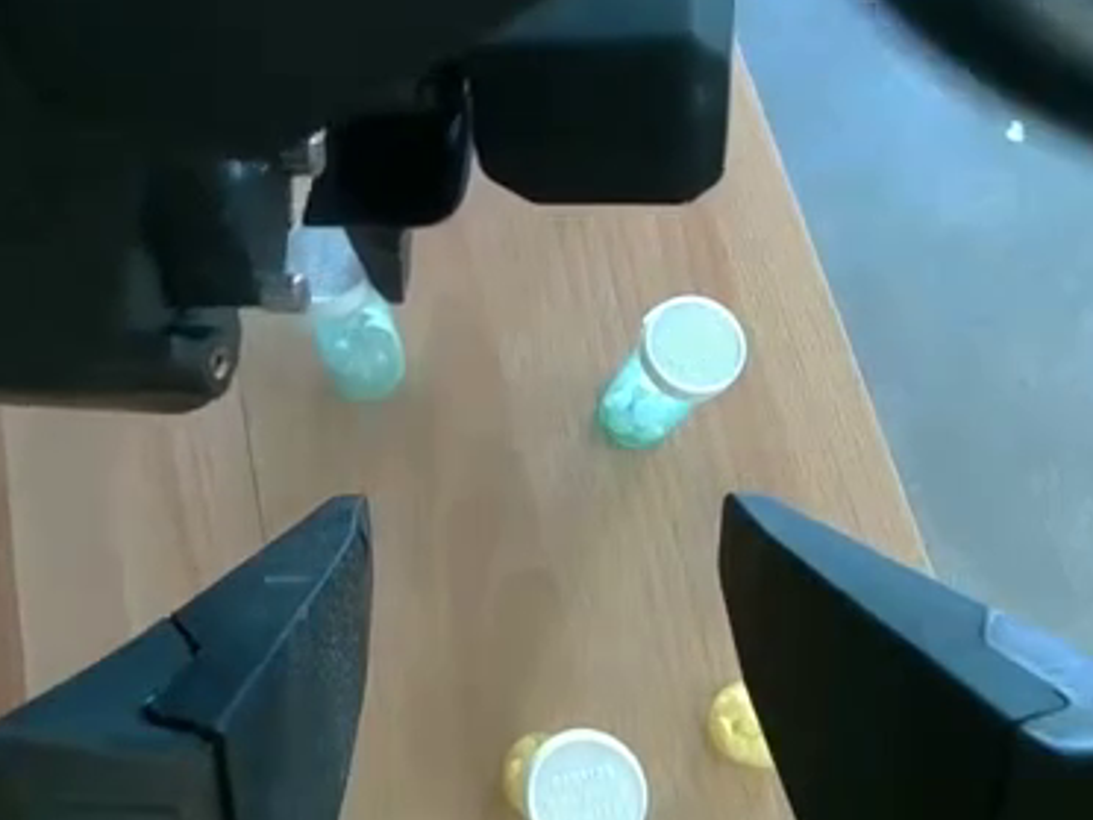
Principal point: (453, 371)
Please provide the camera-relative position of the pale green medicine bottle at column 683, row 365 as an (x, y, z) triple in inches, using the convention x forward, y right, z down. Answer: (9.4, 2.1, 0.0)
